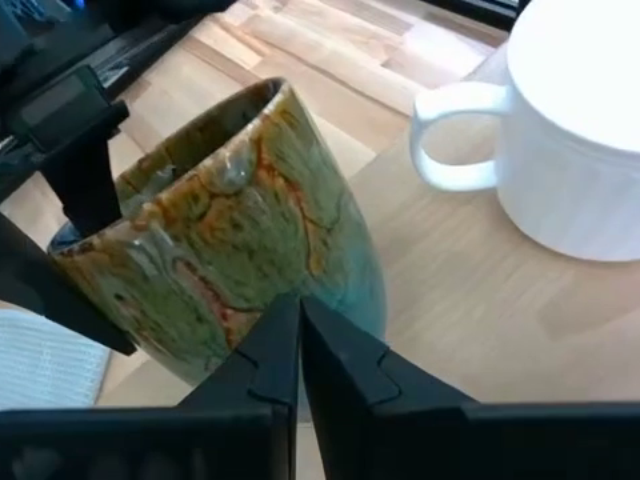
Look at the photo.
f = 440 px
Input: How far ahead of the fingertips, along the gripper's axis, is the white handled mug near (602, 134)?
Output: Looks like 0.03 metres.
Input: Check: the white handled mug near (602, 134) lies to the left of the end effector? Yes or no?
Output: No
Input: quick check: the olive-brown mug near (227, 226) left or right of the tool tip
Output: For the olive-brown mug near (227, 226), it's left.
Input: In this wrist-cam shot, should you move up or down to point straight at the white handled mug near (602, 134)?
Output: Up in the wrist-cam view.
